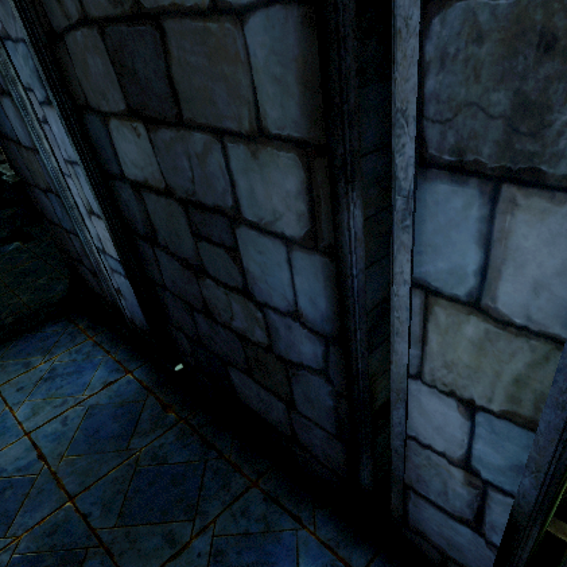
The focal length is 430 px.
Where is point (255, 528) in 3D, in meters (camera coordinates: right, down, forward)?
(-0.20, 1.82, 3.06)

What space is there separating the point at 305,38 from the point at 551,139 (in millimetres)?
896

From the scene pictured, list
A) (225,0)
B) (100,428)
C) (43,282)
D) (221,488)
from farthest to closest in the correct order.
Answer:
(43,282) > (100,428) > (221,488) > (225,0)

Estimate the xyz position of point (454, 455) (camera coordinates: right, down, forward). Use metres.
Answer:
(0.82, 0.82, 1.90)

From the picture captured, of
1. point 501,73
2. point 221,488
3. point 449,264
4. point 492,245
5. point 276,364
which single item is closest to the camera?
point 501,73

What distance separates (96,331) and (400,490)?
4455 millimetres

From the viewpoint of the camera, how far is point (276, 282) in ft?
7.87

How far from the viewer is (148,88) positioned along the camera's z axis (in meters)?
2.46

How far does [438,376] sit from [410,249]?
59cm

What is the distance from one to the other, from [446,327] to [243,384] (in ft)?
7.26

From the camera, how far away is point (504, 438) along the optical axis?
64.3 inches

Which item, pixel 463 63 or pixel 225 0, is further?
pixel 225 0

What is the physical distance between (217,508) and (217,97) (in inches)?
112

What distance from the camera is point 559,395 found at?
52.7 inches

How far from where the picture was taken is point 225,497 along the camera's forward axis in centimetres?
332

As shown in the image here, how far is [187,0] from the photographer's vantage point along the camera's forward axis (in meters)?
1.93

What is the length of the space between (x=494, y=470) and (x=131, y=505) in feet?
9.42

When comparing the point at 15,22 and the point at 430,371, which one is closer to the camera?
the point at 430,371

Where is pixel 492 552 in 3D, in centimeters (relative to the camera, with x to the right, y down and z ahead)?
(109, 141, 202)

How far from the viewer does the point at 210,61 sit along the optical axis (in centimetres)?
199

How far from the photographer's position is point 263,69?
1769 mm

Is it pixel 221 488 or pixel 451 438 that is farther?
pixel 221 488

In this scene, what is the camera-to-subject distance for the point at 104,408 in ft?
14.5
